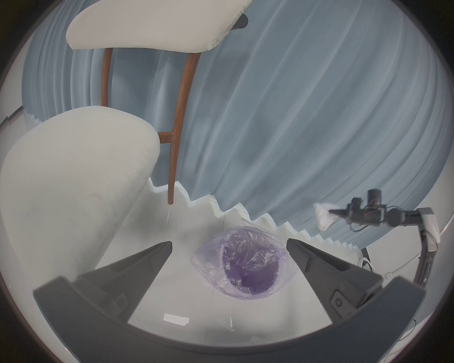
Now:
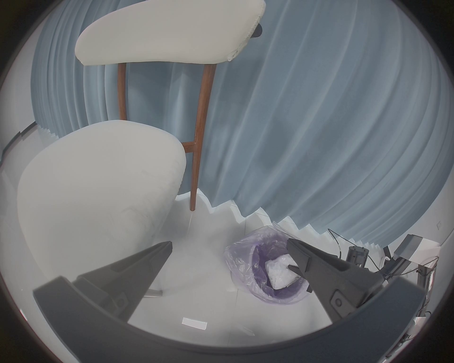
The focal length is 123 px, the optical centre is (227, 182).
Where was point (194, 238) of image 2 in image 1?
[171, 232]
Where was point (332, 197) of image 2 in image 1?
[311, 197]
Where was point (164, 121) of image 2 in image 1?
[146, 111]
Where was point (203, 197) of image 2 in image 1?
[182, 190]
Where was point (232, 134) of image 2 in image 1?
[212, 127]
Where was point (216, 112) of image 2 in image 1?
[198, 104]
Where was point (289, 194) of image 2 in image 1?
[268, 191]
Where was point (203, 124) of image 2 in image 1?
[182, 114]
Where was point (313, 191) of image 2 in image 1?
[292, 190]
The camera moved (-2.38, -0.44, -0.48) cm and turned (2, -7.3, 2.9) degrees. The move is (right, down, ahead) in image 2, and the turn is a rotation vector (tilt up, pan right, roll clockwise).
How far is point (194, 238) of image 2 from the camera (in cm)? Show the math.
In image 1: (171, 232)
Lens distortion: too large to triangulate
Depth by eye: about 53.2 cm
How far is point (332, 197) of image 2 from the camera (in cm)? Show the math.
In image 1: (311, 197)
Lens distortion: too large to triangulate
Depth by eye: about 49.7 cm
